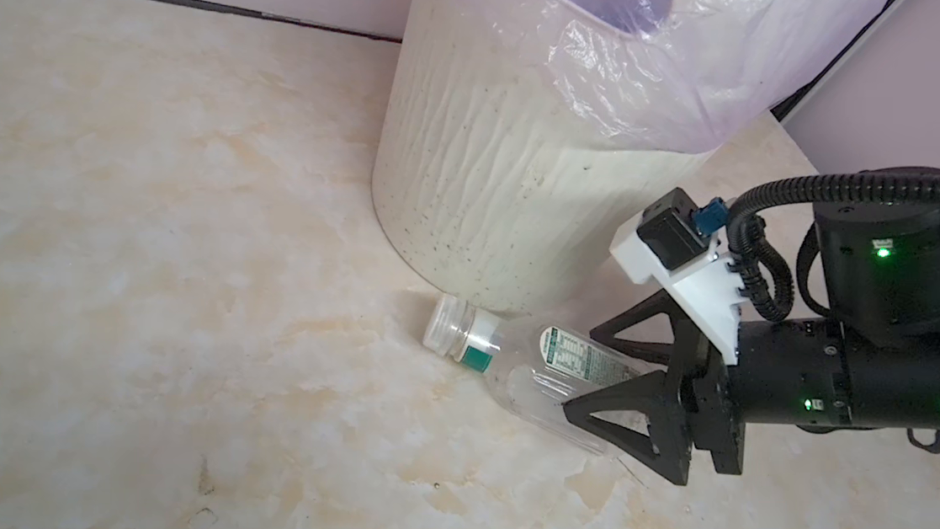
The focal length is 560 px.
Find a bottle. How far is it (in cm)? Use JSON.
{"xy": [539, 365], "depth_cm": 40.0}
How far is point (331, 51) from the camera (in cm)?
61.1
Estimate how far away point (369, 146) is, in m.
0.540
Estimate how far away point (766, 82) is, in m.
0.288
